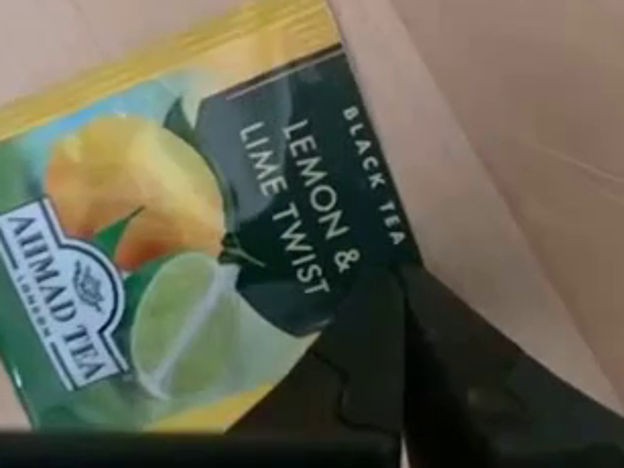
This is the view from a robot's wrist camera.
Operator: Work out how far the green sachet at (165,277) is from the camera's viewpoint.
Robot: 4.6 inches.
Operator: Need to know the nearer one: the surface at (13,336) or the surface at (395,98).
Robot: The surface at (395,98).
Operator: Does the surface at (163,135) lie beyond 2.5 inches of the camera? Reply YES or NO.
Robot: YES.
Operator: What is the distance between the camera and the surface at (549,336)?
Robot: 4.1 inches.
